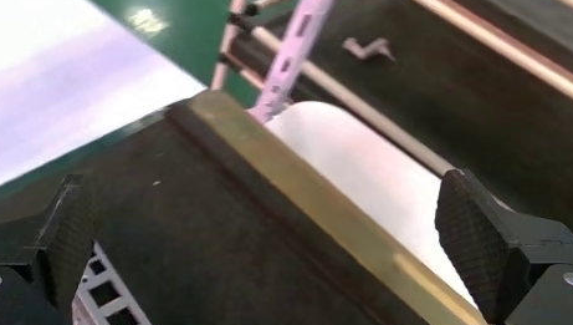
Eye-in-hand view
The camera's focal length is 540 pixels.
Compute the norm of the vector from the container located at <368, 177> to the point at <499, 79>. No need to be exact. 39 inches
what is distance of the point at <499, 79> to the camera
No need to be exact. 55 inches
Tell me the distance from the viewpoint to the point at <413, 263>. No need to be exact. 17 inches
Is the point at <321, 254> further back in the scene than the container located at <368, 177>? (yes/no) no
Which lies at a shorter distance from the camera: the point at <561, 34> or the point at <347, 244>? the point at <347, 244>
